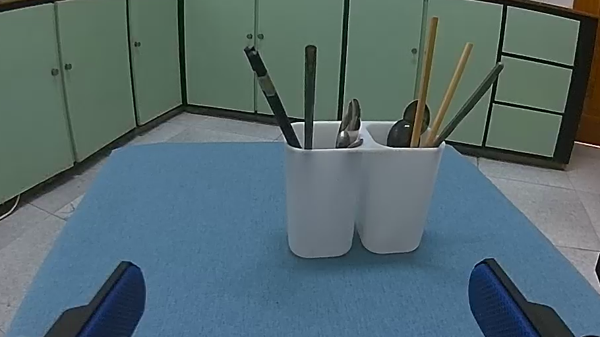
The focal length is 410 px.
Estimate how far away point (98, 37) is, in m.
1.543
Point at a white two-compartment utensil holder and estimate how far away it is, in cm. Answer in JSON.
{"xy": [323, 179], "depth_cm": 35.8}
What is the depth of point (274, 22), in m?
1.945
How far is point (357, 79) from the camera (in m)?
1.921
